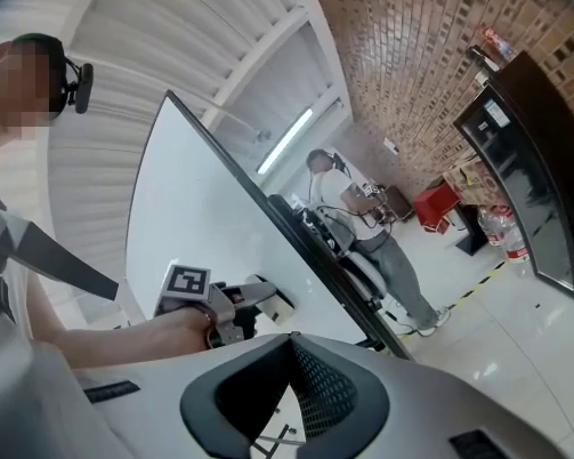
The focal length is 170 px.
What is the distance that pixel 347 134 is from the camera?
347.1cm

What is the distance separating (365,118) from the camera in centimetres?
261.7

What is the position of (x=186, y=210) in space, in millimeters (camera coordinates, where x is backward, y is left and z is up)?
(-462, 290, 58)

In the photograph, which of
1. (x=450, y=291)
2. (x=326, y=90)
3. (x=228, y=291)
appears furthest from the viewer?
(x=326, y=90)

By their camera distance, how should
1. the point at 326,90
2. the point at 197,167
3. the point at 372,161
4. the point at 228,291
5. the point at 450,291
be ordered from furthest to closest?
the point at 372,161 > the point at 326,90 > the point at 450,291 > the point at 197,167 > the point at 228,291

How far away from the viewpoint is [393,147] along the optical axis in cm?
263.4

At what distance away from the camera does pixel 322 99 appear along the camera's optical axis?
9.101ft

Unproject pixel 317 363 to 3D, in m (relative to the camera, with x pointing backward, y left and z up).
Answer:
(-0.070, -0.015, -0.067)

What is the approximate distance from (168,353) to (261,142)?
3.25 meters

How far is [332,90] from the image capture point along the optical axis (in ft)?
8.70

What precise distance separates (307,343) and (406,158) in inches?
132.33

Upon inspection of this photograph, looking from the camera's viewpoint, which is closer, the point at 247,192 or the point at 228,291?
the point at 228,291

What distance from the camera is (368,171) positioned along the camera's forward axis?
360.8 cm

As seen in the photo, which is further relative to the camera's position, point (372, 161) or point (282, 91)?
point (372, 161)

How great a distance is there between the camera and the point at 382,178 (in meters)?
3.55

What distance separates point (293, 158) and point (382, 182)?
206.6 centimetres

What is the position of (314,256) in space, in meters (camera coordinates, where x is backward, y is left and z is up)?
(-0.299, -0.049, -0.047)

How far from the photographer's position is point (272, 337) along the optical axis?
0.09 metres

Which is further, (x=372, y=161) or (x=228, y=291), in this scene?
(x=372, y=161)

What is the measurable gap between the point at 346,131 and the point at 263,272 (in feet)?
13.36

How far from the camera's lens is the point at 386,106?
183.0 centimetres

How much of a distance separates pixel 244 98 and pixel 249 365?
2.86 metres

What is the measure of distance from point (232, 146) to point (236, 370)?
10.147 ft
